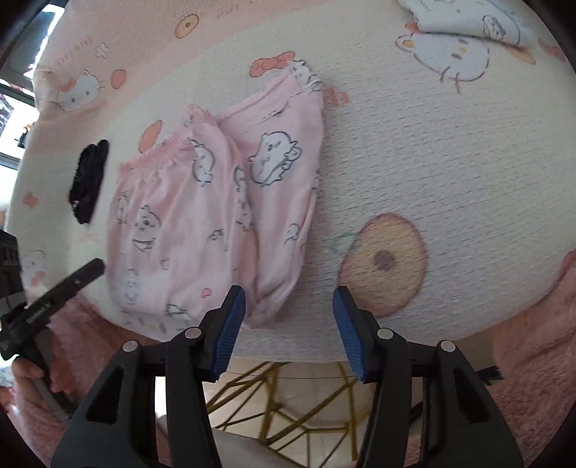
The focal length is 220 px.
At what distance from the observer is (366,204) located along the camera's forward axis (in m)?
0.132

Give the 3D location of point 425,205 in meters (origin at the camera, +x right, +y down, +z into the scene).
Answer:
(0.087, -0.020, 0.118)

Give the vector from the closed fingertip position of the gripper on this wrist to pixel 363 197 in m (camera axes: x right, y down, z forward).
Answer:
(0.047, -0.062, 0.004)

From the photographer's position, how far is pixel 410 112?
0.412 feet

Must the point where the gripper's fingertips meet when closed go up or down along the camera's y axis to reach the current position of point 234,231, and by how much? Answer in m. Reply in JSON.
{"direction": "up", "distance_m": 0.040}

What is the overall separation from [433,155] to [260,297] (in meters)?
0.147

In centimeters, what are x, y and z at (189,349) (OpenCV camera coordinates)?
(-3.4, 3.9, 6.5)

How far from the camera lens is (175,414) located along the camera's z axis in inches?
1.52

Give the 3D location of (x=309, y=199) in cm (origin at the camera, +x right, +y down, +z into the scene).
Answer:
(1.4, -2.2, 13.0)

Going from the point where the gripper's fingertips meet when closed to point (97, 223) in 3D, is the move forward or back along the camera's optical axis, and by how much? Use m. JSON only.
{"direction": "forward", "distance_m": 0.136}

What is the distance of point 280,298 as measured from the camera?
0.128 metres

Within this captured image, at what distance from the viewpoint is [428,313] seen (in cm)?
11.0

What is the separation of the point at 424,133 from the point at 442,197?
1.88 inches

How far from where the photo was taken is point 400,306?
0.117 m

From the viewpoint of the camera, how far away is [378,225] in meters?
0.128

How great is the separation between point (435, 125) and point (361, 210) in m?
0.089

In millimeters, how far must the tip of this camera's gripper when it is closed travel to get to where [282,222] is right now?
46

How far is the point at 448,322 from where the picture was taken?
0.105 metres

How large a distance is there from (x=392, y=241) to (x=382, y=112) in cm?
9.5

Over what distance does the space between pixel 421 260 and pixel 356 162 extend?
0.075 metres

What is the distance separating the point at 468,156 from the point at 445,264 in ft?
0.257

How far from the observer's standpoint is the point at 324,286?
13.6cm
